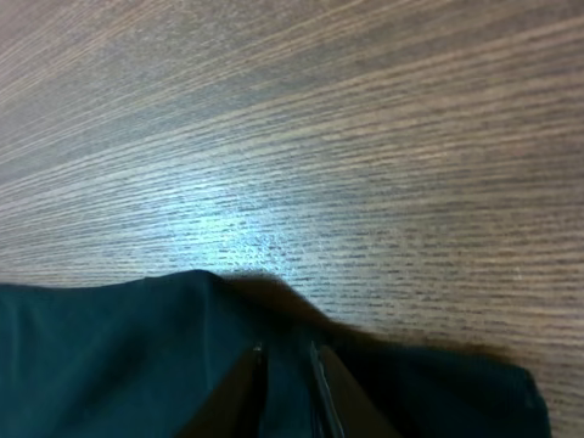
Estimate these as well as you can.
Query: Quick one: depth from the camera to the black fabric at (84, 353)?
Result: 6.7 inches
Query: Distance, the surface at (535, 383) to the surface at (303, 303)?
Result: 2.5 inches
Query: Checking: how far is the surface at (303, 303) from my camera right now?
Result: 4.8 inches
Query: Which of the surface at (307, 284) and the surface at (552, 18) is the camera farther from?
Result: The surface at (307, 284)
